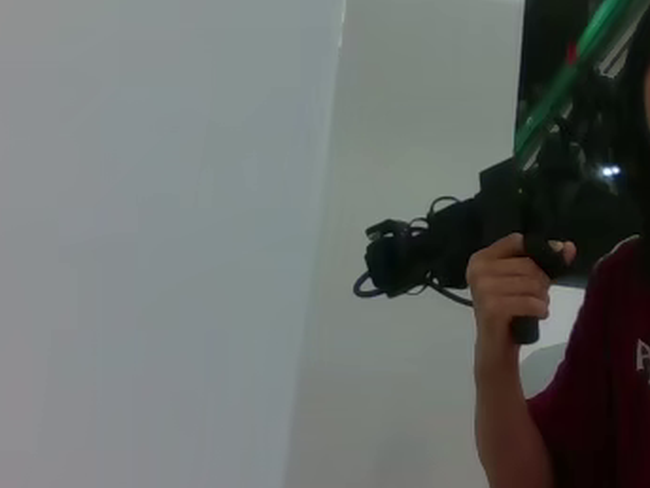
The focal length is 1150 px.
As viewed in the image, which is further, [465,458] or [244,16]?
[465,458]

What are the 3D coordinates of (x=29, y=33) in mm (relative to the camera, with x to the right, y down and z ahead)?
(-219, -157, 870)

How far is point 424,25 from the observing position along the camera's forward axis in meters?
2.05

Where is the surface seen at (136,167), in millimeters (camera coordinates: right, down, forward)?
(-138, -57, 858)

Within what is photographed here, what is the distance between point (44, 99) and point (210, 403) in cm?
25.4

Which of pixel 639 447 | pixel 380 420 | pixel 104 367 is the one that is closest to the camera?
pixel 104 367

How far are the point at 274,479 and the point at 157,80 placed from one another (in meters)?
0.31

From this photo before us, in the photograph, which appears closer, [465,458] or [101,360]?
[101,360]

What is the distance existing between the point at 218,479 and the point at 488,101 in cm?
133.9

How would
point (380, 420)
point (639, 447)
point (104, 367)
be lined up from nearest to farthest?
point (104, 367)
point (639, 447)
point (380, 420)

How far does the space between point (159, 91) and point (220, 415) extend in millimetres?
245

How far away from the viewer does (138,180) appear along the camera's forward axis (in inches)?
33.68

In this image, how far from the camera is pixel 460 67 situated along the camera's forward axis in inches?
80.28

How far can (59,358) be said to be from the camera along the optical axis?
2.686 ft

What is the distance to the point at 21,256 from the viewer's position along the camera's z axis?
2.729 feet

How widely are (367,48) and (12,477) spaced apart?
1357 mm

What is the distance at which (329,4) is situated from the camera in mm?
913

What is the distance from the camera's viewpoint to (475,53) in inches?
80.61

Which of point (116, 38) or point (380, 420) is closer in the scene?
point (116, 38)

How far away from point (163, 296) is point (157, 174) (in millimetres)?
91

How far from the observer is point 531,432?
1146 mm

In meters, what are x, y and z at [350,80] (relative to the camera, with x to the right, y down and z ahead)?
(0.044, -0.288, 2.010)

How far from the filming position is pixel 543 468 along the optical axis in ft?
3.84
